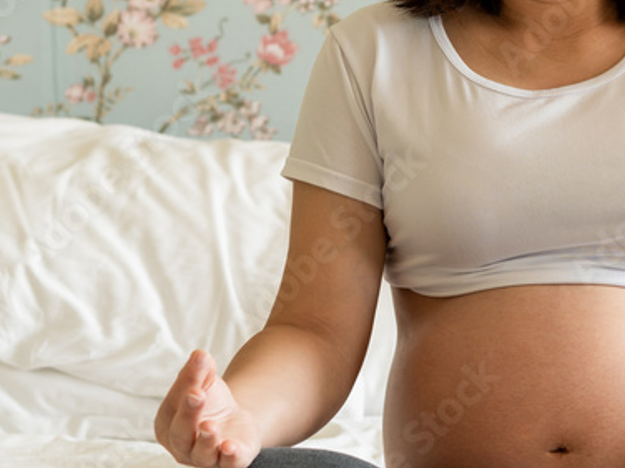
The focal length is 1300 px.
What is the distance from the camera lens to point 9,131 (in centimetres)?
187

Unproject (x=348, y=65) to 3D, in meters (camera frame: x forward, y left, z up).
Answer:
(1.13, -0.03, 0.15)

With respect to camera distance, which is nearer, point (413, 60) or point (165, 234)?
point (413, 60)

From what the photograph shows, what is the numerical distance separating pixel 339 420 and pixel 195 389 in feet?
2.46

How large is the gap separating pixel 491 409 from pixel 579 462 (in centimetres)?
8

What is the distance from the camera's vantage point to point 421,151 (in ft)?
3.51

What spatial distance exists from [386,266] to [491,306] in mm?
135

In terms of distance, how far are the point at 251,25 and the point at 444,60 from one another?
97cm

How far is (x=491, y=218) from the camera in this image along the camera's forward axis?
1035 mm

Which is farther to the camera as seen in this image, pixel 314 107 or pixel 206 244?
pixel 206 244

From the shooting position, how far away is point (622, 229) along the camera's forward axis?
3.37 feet

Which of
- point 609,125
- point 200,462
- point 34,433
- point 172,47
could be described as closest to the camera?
point 200,462

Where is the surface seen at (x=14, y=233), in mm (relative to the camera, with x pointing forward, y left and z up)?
(1694, 370, 1)

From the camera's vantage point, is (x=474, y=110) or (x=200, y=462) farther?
(x=474, y=110)

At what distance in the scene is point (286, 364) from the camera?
1019mm

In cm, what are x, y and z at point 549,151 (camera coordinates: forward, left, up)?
(104, -19, 7)

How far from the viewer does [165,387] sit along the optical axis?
1619 mm

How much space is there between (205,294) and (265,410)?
73cm

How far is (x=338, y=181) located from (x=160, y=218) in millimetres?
658

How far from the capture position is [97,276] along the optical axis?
5.53 ft

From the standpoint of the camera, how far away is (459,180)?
105cm

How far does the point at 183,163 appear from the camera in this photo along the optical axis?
70.3 inches

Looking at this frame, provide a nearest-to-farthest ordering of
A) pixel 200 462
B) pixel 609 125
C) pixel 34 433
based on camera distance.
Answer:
1. pixel 200 462
2. pixel 609 125
3. pixel 34 433
